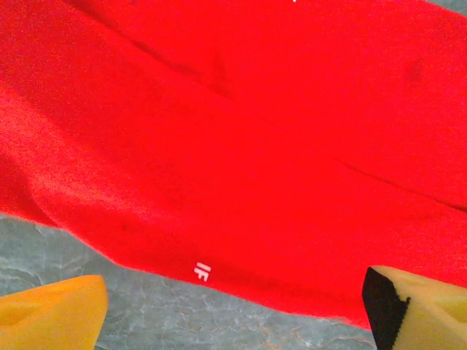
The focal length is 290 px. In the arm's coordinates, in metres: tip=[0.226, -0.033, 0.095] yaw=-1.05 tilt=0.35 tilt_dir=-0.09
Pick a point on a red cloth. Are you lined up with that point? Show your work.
Red cloth: pixel (271, 142)
Spot straight below the gripper: (206, 211)
Offset right in the image ~ 0.040 m
Offset up in the image ~ 0.041 m
Image right, in the arm's axes = (cos(yaw), sin(yaw)) = (cos(-1.05), sin(-1.05)) = (0.498, -0.867)
Image up, in the arm's axes = (-sin(yaw), cos(yaw)) = (0.867, 0.498)
Move = offset right * image right + offset up * image up = 0.040 * (0.498, -0.867) + 0.041 * (0.867, 0.498) = (0.055, -0.014) m
New position = tip + move = (0.226, -0.033) + (0.055, -0.014) = (0.281, -0.047) m
Distance to move = sqrt(0.055**2 + (-0.014)**2) = 0.057 m
Lined up (within 0.02 m)? 0.057 >= 0.02, so no
